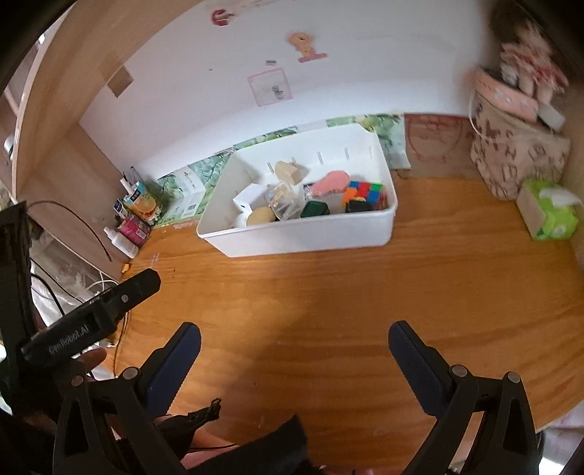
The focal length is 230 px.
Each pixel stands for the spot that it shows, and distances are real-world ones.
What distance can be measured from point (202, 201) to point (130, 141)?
0.975ft

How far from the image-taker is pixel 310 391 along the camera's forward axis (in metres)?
0.26

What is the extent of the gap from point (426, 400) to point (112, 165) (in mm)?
857

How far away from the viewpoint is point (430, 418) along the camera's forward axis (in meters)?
0.19

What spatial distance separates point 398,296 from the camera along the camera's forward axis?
0.948ft

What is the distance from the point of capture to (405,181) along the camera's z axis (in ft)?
1.26

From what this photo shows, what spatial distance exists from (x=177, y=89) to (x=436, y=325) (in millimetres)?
635

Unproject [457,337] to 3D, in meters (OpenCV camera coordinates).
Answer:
(0.215, 0.105, 0.229)

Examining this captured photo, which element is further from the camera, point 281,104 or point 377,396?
point 281,104

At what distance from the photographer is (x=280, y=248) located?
36.9cm

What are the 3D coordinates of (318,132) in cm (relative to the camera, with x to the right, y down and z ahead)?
(4.6, -25.8, 41.2)

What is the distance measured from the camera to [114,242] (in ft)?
1.68

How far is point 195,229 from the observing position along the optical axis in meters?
0.52

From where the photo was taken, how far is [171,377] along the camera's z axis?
0.07 metres

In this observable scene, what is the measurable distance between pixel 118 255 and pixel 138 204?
0.17 metres

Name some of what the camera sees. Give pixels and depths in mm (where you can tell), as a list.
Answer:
- patterned bag [518, 154]
- dark green box [315, 208]: 360 mm
- beige block [288, 171]: 444 mm
- white bin [307, 234]: 323 mm
- green tissue pack [548, 212]
- gold round tin [260, 216]: 393 mm

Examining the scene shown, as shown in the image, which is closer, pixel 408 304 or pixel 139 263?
pixel 408 304

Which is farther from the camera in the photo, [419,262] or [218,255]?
[218,255]
